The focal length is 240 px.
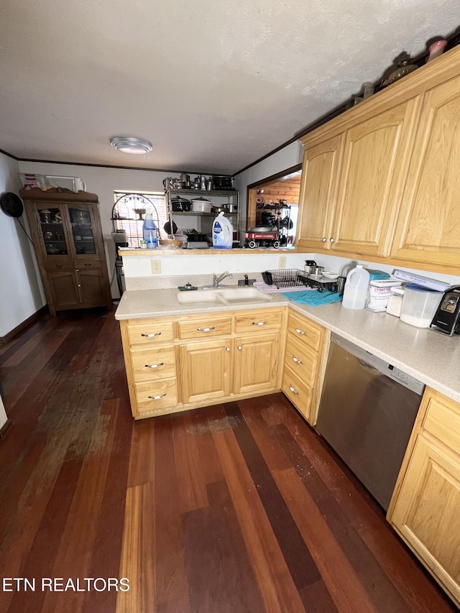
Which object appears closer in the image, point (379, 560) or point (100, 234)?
point (379, 560)

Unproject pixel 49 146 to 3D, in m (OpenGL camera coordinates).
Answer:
(-2.24, 1.98, -2.96)

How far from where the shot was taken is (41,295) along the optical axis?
13.0ft

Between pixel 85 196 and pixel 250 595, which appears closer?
pixel 250 595

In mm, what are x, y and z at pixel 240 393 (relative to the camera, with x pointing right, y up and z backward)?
(87, -724, -1988)

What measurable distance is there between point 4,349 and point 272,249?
3.26m

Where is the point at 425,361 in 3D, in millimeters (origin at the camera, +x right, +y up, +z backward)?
(838, -237, -1021)

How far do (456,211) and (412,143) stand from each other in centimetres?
44

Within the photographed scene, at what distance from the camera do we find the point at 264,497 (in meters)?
1.32

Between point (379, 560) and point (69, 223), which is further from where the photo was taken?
point (69, 223)

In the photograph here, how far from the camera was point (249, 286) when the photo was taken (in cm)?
219

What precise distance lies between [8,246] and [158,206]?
231 cm

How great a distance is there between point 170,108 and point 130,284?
1.48 m

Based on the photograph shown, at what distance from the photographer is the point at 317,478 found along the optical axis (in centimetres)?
142

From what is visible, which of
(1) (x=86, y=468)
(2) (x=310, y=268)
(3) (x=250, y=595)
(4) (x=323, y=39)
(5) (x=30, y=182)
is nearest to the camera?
(3) (x=250, y=595)

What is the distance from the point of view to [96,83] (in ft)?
5.33

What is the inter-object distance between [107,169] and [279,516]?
4800mm

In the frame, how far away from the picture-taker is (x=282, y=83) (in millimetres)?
1586

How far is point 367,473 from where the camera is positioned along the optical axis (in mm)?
1293

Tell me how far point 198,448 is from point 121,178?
4.20m

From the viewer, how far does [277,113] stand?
2.01 m

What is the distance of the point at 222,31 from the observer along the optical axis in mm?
1190

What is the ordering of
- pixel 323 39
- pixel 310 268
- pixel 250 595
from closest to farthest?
pixel 250 595 → pixel 323 39 → pixel 310 268
